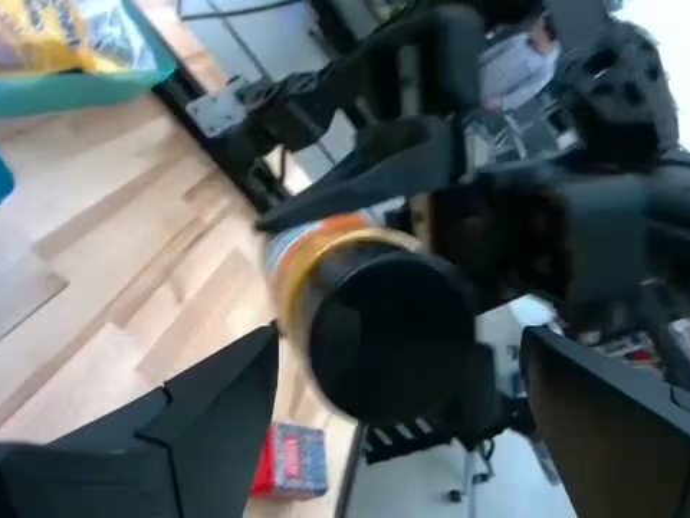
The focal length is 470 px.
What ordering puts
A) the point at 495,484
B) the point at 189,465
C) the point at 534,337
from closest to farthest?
the point at 189,465, the point at 534,337, the point at 495,484

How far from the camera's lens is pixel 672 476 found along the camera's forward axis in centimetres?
6.1

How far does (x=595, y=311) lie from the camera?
0.171 m

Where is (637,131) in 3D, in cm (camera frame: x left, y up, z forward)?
(-14.5, 6.3, 22.4)

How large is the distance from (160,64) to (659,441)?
23.39 inches

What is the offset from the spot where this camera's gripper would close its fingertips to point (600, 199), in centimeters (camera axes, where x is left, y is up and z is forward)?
(-7.8, 4.2, 5.6)

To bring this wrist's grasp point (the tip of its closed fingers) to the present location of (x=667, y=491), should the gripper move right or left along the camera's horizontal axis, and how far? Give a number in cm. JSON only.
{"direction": "right", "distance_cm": 3.0}

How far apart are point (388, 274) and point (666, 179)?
171 millimetres

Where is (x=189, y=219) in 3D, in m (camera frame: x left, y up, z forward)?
(0.180, 0.046, 0.547)

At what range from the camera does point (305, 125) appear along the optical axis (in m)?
0.574

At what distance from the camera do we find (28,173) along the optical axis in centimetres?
41.7

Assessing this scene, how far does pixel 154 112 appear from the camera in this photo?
0.583 meters

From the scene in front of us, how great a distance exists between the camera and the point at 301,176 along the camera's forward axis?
0.780m

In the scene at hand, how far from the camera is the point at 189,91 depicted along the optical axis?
2.072 ft

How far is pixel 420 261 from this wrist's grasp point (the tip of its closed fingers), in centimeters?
2.0

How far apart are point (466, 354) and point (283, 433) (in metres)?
0.375

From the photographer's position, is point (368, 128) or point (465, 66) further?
point (368, 128)

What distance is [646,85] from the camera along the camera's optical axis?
9.20 inches

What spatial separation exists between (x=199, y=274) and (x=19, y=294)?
0.180 metres

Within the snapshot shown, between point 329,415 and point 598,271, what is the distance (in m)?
0.472

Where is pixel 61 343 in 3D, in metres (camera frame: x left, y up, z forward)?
(0.224, -0.067, 0.372)

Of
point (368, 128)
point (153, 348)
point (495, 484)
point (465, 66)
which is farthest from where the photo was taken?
point (495, 484)

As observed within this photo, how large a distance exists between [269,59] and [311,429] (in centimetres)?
274.2

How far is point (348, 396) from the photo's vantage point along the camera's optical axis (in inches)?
4.29

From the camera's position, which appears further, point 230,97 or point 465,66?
point 230,97

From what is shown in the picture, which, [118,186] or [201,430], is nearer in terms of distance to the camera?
[201,430]

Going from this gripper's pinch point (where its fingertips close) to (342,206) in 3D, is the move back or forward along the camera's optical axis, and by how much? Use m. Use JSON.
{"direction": "forward", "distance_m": 0.073}
